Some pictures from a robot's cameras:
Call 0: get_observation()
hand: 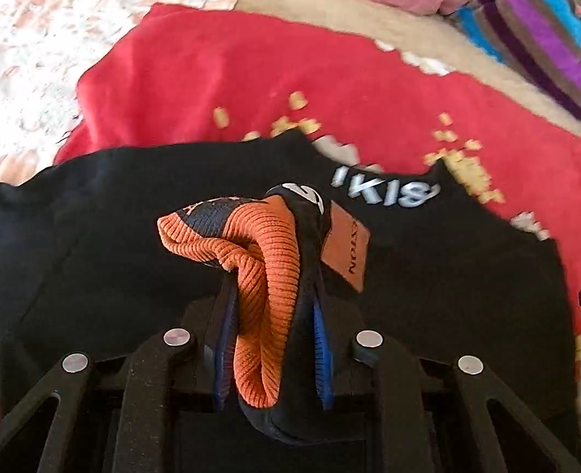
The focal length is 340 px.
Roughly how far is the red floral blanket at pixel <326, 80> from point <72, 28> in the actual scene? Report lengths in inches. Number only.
12.7
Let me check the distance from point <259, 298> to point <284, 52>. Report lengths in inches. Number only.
11.7
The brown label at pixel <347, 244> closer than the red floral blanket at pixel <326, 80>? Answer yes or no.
Yes.
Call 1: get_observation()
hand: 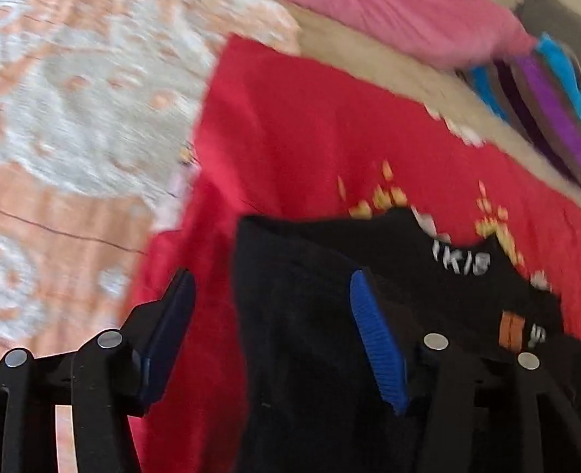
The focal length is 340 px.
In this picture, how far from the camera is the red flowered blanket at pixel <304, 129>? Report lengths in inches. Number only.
11.0
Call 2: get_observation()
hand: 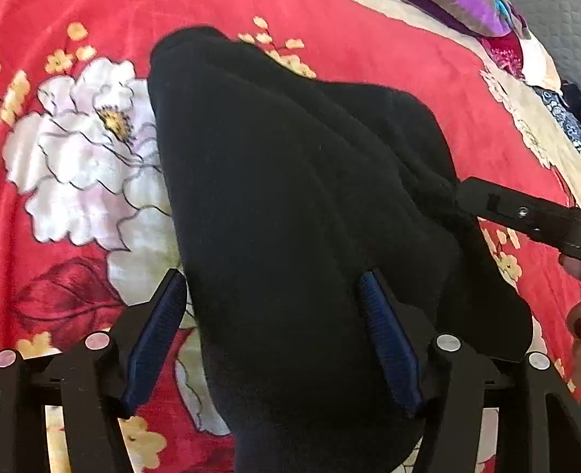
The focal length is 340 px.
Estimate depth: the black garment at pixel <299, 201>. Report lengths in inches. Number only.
4.9
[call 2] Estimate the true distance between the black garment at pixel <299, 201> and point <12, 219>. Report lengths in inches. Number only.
5.9
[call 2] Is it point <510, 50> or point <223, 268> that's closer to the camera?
point <223, 268>
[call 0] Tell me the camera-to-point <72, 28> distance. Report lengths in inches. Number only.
11.4
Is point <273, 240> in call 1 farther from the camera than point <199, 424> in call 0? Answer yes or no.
Yes.
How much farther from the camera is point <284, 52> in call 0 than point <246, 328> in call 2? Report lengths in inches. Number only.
8.0
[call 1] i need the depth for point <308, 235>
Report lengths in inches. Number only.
8.5
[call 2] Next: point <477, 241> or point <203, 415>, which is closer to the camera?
point <203, 415>
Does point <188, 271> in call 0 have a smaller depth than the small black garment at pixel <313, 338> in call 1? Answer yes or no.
No.
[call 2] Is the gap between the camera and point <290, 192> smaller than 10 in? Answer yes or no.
Yes.
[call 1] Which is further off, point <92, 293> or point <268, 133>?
point <268, 133>
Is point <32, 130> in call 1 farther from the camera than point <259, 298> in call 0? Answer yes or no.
Yes.
